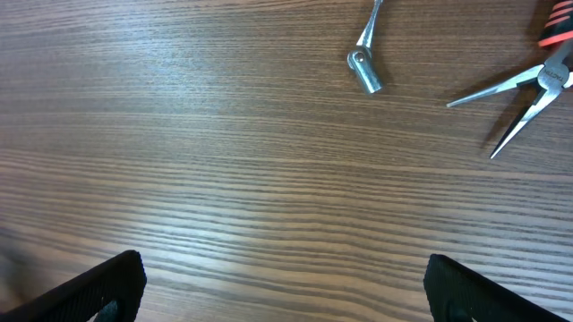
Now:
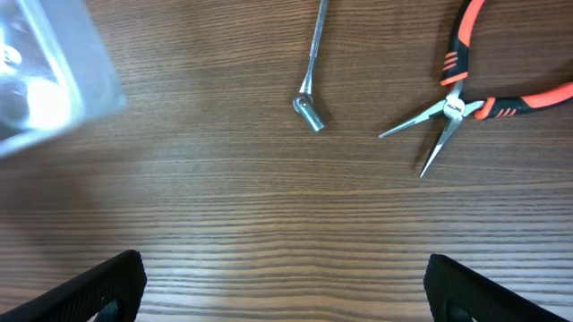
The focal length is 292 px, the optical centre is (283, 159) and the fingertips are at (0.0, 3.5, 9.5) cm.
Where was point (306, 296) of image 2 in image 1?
[336, 275]
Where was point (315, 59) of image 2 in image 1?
[381, 6]
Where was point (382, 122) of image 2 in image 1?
[452, 88]
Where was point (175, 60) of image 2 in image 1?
[215, 0]
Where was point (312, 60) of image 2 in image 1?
[376, 6]
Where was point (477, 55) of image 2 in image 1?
out of view
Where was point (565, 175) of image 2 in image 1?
out of view
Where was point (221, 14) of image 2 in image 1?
out of view
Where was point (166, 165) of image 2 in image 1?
[197, 120]
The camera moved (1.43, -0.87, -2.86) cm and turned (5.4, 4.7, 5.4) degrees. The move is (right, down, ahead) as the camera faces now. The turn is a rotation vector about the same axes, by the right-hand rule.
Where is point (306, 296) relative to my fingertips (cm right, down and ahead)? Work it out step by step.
In image 1: (336, 275)
Lens distortion: small
Corrected for the turn = (336, 275) rotated by (-5.4, -4.7, -5.4) degrees = (326, 302)
Parallax in x = 326 - 306 = 20 px
Pixels from centre = 326 - 283 = 43 px
Depth = (focal length * move right - pixels from centre * move ahead) / parallax = (292 * 1.43 - 43 * (-2.86)) / 20 = (417.56 - (-122.98)) / 20 = 540.54 / 20 = 27.0 cm
Right of the camera = (x - centre x) * depth / focal length = (306 - 283) * 27.0 / 292 = 2.1 cm
Down from the camera = (y - centre y) * depth / focal length = (296 - 159) * 27.0 / 292 = 12.7 cm
From the fingertips = (right, down, depth) - fingertips = (2.1, 12.7, 27.0) - (0.0, 3.5, 9.5) = (2.1, 9.2, 17.5) cm
If I closed now, would that point be between the fingertips? no
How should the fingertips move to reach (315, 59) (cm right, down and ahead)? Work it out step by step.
In image 1: (381, 6)
Lens distortion: small
Corrected for the turn = (381, 6) rotated by (-5.4, -4.7, -5.4) degrees = (339, 36)
Parallax in x = 339 - 315 = 24 px
Pixels from centre = 339 - 283 = 56 px
Depth = (focal length * move right - pixels from centre * move ahead) / parallax = (292 * 1.43 - 56 * (-2.86)) / 24 = (417.56 - (-160.16)) / 24 = 577.72 / 24 = 24.1 cm
Right of the camera = (x - centre x) * depth / focal length = (315 - 283) * 24.1 / 292 = 2.6 cm
Down from the camera = (y - centre y) * depth / focal length = (59 - 159) * 24.1 / 292 = -8.3 cm
From the fingertips = (right, down, depth) - fingertips = (2.6, -8.3, 24.1) - (0.0, 3.5, 9.5) = (2.6, -11.8, 14.6) cm
If I closed now, would that point be between the fingertips? no
